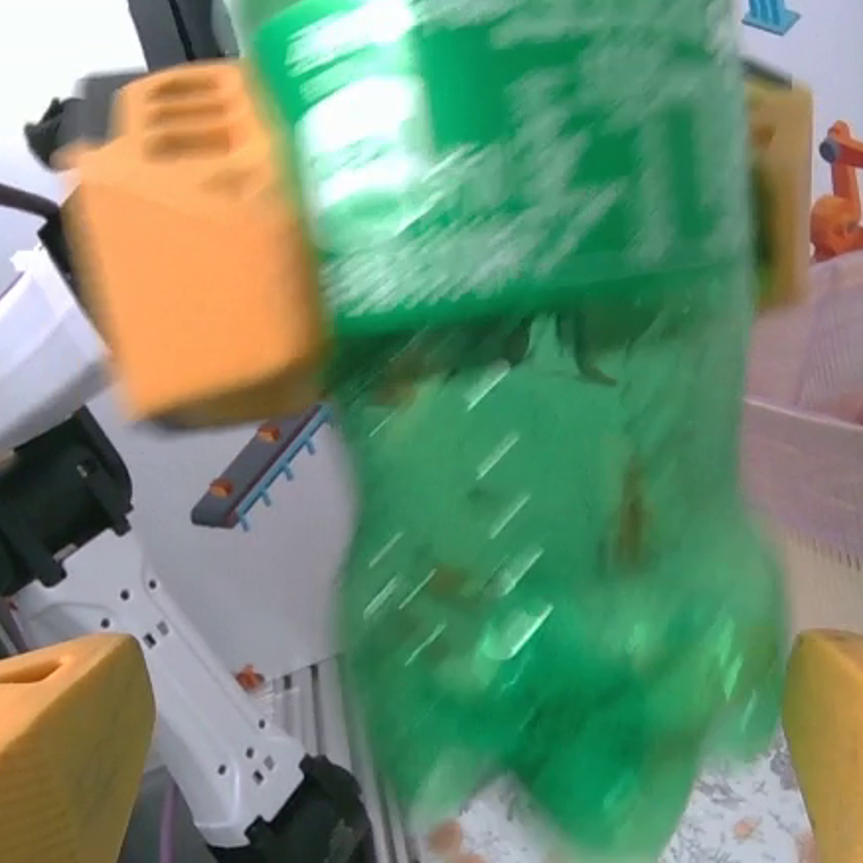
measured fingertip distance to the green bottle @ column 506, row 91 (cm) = 7
